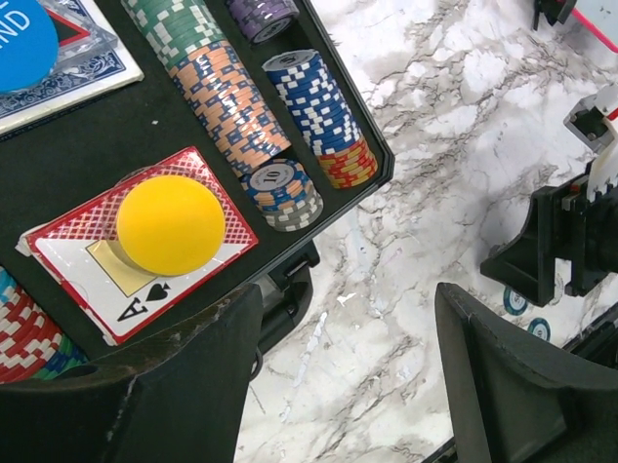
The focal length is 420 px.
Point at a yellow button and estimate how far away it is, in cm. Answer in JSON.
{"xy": [170, 214], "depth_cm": 20.7}
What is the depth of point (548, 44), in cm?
50.1
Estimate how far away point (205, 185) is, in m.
0.230
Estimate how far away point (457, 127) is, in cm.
41.9
